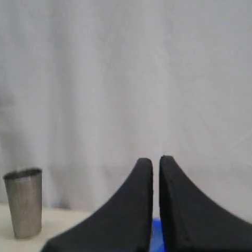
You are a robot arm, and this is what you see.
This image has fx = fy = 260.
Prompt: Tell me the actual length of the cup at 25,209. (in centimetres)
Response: That's around 17.4 centimetres.

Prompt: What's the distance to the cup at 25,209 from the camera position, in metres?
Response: 0.647 metres.

